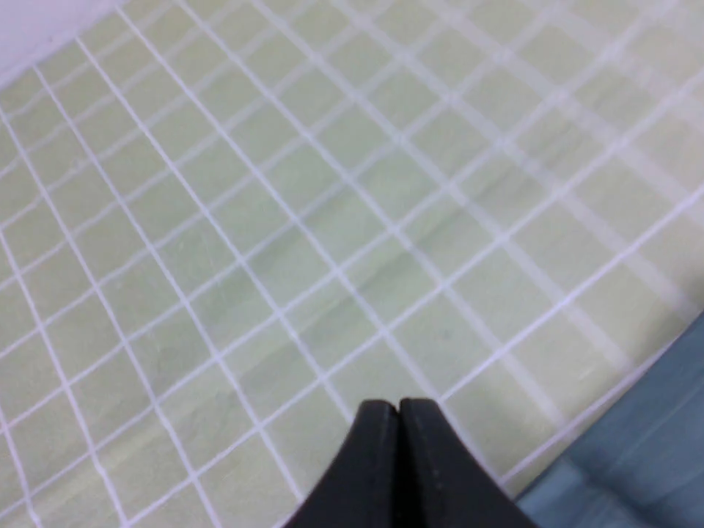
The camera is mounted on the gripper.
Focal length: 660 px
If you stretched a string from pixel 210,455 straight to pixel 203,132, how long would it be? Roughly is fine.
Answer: approx. 256 mm
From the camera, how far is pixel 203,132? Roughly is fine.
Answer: approx. 521 mm
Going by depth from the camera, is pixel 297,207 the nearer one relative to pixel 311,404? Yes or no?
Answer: no
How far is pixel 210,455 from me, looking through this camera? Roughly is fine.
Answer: approx. 377 mm
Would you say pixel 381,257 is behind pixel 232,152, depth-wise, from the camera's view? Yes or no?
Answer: no
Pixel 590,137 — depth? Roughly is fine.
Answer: approx. 431 mm
